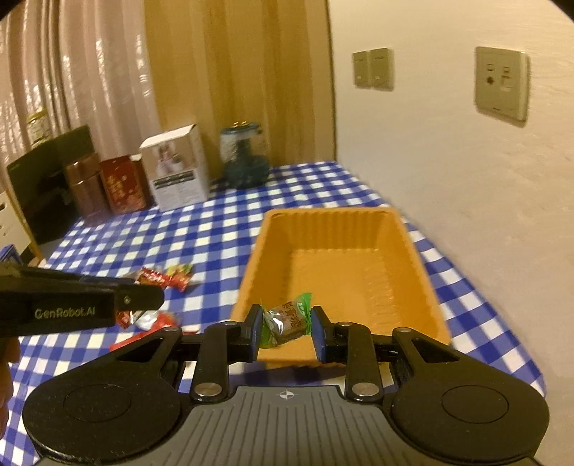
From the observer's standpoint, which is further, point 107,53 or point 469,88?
point 107,53

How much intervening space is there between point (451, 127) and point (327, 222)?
0.825 feet

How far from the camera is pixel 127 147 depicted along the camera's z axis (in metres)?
1.362

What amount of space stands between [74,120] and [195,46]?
1.243 metres

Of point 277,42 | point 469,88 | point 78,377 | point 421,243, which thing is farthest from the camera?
point 277,42

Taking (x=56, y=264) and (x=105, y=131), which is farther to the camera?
(x=105, y=131)

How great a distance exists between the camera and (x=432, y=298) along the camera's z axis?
247mm

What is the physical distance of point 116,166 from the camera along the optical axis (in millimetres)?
574

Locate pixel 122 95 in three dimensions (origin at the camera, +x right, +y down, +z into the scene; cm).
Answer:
(-95.7, -89.7, 116.9)

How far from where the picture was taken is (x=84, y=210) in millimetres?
593

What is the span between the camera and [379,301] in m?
0.339

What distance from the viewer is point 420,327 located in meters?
0.251

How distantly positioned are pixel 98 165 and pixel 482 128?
835mm

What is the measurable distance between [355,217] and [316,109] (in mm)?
461

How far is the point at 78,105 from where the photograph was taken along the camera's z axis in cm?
109.0

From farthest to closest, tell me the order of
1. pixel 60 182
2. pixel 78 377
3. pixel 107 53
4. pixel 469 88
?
pixel 107 53 > pixel 60 182 > pixel 469 88 > pixel 78 377

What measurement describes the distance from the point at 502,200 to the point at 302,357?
0.305 meters

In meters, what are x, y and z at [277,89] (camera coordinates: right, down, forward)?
(-0.022, -0.442, 0.654)

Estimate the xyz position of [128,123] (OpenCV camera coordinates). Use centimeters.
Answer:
(-94.0, -74.5, 128.5)

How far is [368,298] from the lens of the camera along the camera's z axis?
346 mm

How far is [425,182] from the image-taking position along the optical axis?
1.360 ft

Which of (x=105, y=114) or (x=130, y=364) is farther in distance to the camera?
(x=105, y=114)

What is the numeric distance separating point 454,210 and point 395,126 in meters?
0.215
